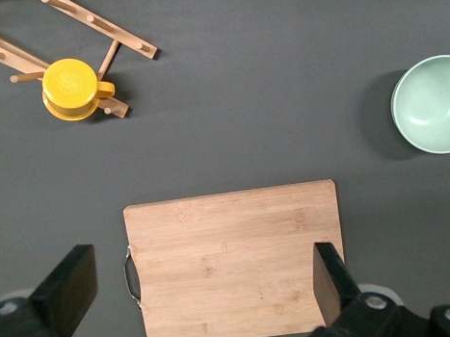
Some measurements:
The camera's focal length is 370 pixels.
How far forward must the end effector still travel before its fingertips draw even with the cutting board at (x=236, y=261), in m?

around 0.407 metres

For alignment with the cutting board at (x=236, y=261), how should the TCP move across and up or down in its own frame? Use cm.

2.1 centimetres to the right, then 18.7 centimetres down

